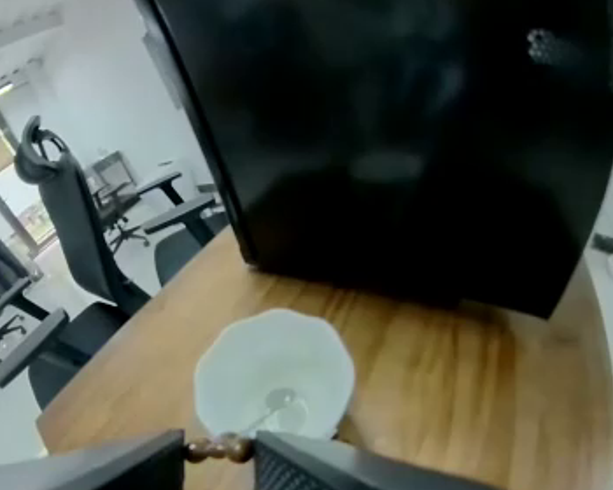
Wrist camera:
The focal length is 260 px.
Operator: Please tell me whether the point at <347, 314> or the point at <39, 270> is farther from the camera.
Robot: The point at <39, 270>
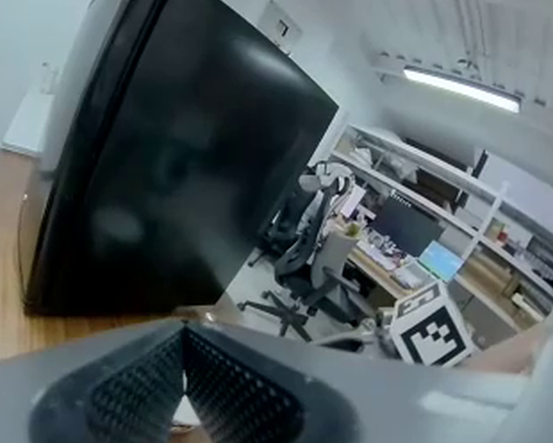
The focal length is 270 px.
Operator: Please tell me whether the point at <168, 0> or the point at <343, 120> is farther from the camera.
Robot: The point at <343, 120>
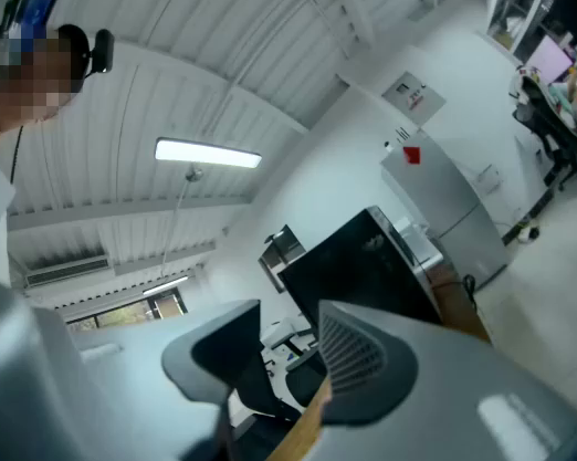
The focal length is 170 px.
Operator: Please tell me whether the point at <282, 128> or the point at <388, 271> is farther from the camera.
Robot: The point at <282, 128>
